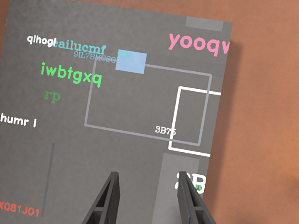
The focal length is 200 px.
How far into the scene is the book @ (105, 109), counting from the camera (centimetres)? Close to 14.7 centimetres.
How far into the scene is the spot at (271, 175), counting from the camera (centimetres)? Close to 15.5 centimetres.
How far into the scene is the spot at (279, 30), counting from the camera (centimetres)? Close to 15.4 centimetres.
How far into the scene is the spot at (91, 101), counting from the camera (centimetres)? Close to 14.8 centimetres.
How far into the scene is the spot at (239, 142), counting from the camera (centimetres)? Close to 15.6 centimetres.
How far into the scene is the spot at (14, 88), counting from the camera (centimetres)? Close to 15.2 centimetres.
